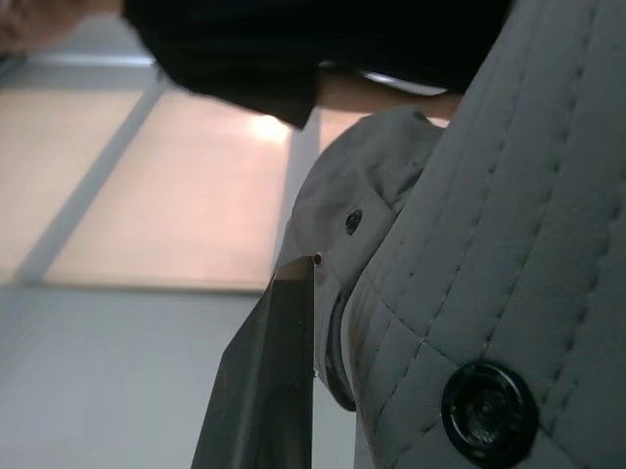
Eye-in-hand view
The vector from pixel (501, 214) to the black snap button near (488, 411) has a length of 3.2 centimeters.
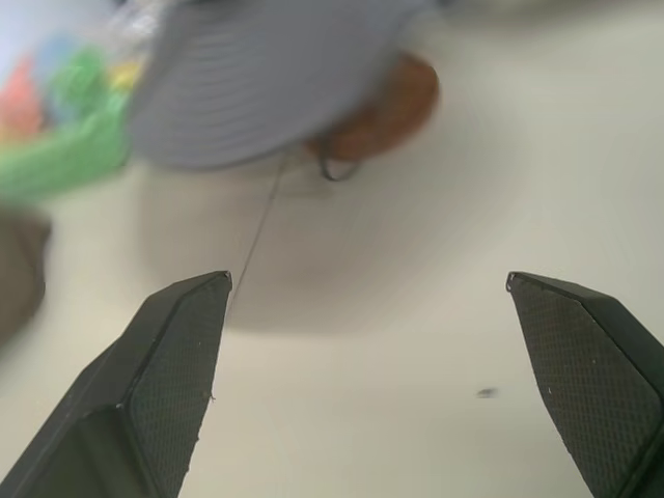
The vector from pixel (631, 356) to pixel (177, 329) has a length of 7.5 centimeters.
